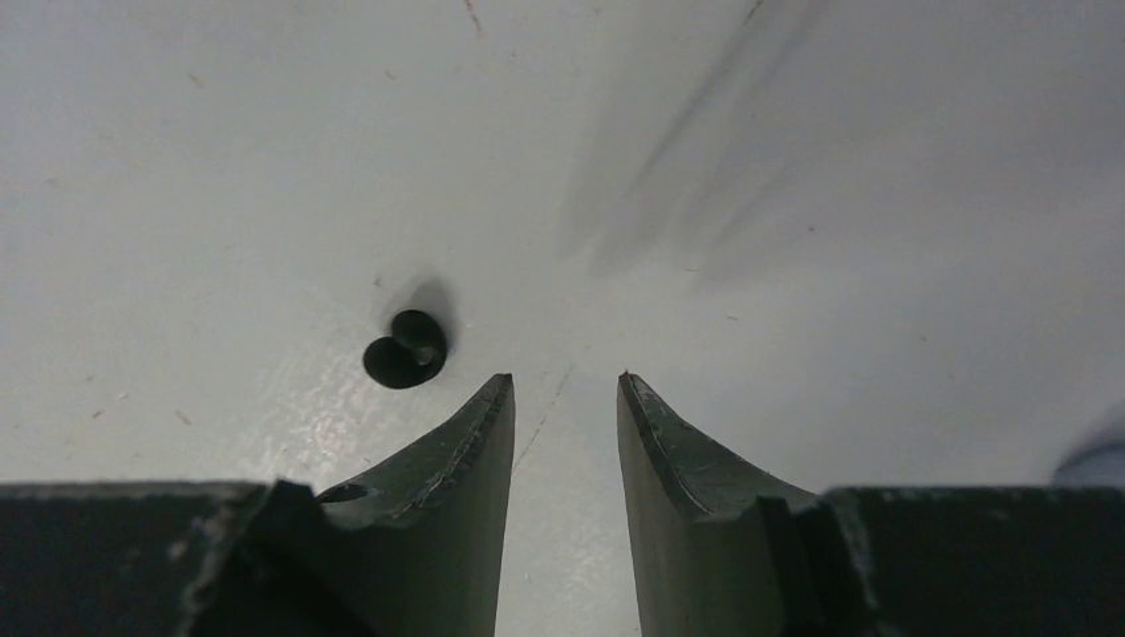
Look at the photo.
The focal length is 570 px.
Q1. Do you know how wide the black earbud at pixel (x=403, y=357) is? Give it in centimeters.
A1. About 1.8 centimeters across.

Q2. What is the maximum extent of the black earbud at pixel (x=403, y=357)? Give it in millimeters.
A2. It measures roughly 27 millimeters.

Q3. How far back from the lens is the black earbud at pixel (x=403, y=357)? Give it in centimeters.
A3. Estimated at 17.7 centimeters.

